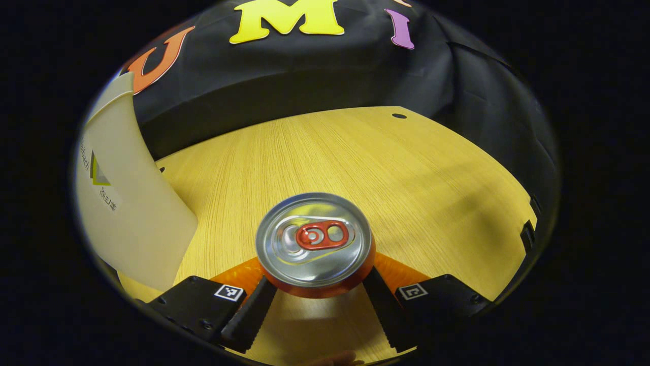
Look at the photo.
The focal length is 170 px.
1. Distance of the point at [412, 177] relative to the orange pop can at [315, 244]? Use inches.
The distance is about 8.9 inches.
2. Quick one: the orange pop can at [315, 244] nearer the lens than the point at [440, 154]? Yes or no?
yes
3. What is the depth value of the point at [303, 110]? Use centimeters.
49.7 centimeters.
